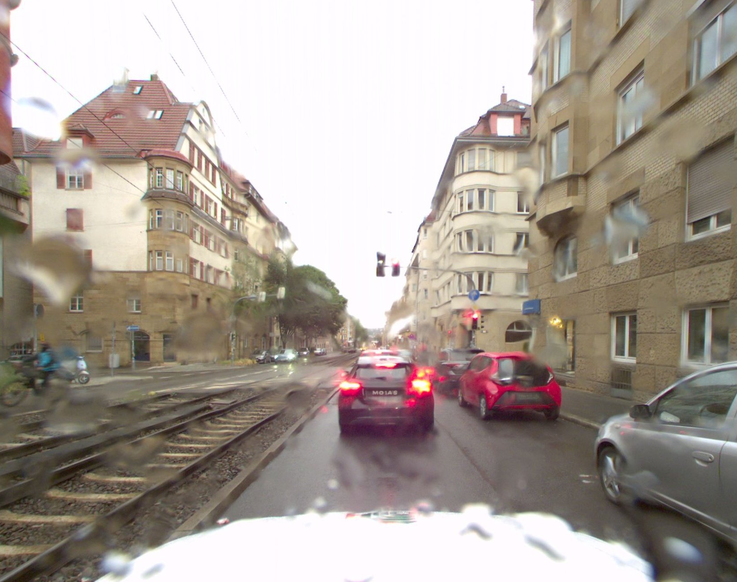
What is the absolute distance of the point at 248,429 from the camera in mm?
7736

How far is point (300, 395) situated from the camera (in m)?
15.2

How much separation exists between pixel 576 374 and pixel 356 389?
1000 centimetres

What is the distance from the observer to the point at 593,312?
44.2 ft

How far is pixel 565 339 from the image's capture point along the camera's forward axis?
667 inches

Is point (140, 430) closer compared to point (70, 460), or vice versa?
point (70, 460)

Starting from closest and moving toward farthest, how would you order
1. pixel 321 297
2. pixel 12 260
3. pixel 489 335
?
pixel 489 335, pixel 12 260, pixel 321 297

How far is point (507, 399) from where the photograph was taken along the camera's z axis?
873cm

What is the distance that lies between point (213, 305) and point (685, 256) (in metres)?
40.3

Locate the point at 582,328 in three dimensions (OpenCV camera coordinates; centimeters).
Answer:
(709, 127, 1412)

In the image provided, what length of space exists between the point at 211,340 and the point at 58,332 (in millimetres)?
12284

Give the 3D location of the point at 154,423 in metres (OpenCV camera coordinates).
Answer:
(-4.38, 2.68, 8.60)

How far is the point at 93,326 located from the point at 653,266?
37.9 metres

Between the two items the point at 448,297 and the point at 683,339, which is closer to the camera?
the point at 683,339

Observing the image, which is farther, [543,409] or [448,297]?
[448,297]

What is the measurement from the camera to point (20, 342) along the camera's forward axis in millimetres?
37279

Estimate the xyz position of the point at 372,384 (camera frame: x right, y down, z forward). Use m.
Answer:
(0.08, 1.67, 7.57)

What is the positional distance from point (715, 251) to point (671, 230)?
1.52 meters

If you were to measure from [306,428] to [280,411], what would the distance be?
2315mm

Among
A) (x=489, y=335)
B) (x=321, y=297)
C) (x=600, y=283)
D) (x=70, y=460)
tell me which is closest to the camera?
(x=70, y=460)

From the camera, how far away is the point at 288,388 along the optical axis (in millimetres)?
16711

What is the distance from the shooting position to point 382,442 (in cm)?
723

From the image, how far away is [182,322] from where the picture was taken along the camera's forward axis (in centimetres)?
3599
